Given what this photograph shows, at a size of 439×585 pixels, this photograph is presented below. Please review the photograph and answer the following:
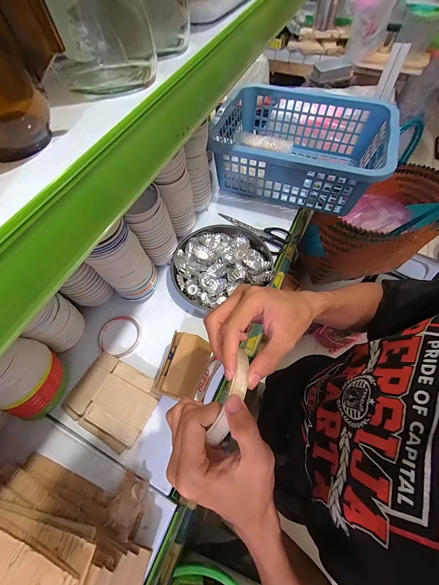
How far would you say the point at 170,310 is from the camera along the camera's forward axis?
490 mm

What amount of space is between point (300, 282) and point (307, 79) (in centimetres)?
157.5

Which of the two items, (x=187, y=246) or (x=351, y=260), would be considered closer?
(x=187, y=246)

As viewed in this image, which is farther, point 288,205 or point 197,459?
point 288,205

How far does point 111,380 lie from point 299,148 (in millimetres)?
798

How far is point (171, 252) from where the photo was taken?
0.533 m

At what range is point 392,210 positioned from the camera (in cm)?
73.5

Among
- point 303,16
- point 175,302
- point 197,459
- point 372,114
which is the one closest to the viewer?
point 197,459

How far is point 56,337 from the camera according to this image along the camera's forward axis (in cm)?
40.8

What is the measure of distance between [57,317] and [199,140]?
17.46 inches

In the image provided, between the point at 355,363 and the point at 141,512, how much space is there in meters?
0.373

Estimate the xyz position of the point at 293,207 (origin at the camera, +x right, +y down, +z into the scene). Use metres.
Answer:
(0.194, -0.223, 0.604)

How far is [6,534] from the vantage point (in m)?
0.239

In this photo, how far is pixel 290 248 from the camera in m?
0.708

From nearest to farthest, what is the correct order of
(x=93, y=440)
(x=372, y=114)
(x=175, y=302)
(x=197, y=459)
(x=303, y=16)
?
(x=197, y=459), (x=93, y=440), (x=175, y=302), (x=372, y=114), (x=303, y=16)

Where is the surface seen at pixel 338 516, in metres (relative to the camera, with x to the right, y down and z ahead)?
(0.126, 0.237, 0.244)

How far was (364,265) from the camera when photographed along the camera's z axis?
0.716 m

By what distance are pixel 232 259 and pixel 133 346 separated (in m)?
0.277

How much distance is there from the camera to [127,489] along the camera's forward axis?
333mm

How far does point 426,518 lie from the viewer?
0.168 meters

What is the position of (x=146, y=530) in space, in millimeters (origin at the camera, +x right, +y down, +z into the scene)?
(-104, 338, 328)

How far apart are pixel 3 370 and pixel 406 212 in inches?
41.04

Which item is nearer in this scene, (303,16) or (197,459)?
(197,459)
